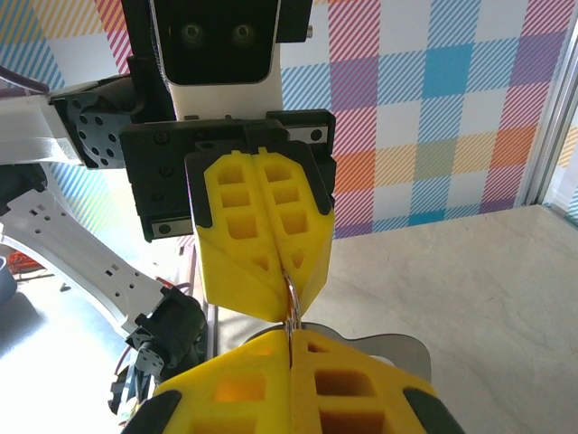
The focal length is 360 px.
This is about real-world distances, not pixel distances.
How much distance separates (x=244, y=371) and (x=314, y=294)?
5.1 centimetres

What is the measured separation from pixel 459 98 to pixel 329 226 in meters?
0.674

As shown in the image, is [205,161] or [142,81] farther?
[142,81]

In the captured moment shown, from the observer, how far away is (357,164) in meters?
0.717

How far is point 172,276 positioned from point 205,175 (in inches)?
24.18

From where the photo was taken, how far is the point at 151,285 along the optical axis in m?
0.434

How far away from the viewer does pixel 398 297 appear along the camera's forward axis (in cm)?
59.4

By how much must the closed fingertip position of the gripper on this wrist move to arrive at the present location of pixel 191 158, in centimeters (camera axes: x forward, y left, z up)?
(4.4, 3.7, 5.8)

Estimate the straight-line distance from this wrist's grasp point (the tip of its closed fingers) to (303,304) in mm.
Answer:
22

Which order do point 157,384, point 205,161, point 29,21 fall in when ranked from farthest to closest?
point 29,21
point 157,384
point 205,161

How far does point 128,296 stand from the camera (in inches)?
16.23

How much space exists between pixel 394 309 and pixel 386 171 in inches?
11.67

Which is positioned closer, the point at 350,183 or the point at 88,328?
the point at 88,328

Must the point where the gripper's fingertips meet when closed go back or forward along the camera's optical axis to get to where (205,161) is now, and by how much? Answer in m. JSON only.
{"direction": "forward", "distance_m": 0.043}

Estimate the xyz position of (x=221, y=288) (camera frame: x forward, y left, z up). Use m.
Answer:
(0.119, 0.021, -0.024)

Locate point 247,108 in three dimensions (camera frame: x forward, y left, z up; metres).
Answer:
(0.166, 0.018, 0.051)

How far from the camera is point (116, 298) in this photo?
403 mm

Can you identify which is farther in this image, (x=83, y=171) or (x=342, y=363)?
(x=83, y=171)

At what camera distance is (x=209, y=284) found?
0.120 metres

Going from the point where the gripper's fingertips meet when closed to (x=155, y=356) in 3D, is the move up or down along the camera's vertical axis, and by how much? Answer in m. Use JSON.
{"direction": "down", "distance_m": 0.124}

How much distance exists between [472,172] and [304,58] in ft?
1.480

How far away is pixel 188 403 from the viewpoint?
0.199ft

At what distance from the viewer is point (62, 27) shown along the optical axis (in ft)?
1.730

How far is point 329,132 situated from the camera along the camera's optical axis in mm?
182

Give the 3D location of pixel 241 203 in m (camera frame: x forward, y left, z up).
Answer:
(0.127, 0.015, 0.005)

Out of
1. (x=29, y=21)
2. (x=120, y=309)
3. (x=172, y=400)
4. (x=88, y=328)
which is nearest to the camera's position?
(x=172, y=400)

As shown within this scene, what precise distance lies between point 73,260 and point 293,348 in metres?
0.393
